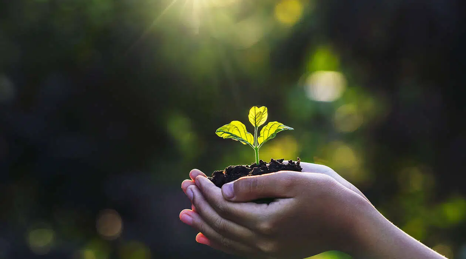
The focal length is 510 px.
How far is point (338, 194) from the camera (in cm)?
36.6
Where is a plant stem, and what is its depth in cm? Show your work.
Pixel: (256, 145)
Edge pixels: (255, 126), (257, 164)
Size in pixels = sqrt((257 - 255)**2 + (164 - 126)**2) = 38 px
Real size ~ 3.1 cm
Distance = focal length * real size / size in pixels = 510 * 3.1 / 38 = 41.6 cm
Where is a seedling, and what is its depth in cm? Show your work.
Pixel: (247, 137)
Edge pixels: (217, 134), (291, 127)
Size in pixels = sqrt((291 - 217)**2 + (134 - 127)**2) = 74 px
Real size ~ 6.0 cm
Distance = focal length * real size / size in pixels = 510 * 6.0 / 74 = 41.4 cm
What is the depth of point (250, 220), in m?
0.35
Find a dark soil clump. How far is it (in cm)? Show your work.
Pixel: (253, 171)
Edge pixels: (209, 178), (299, 165)
Size in pixels = sqrt((299 - 209)**2 + (178 - 165)**2) = 91 px
Real size ~ 7.1 cm
Distance = focal length * real size / size in pixels = 510 * 7.1 / 91 = 39.8 cm
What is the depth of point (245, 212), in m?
0.35
